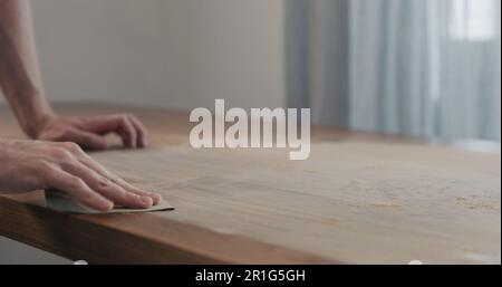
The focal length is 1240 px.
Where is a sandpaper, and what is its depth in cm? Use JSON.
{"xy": [80, 209], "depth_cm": 124.8}
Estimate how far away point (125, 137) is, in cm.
172.7
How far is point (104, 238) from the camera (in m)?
1.20
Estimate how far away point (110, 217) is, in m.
1.23
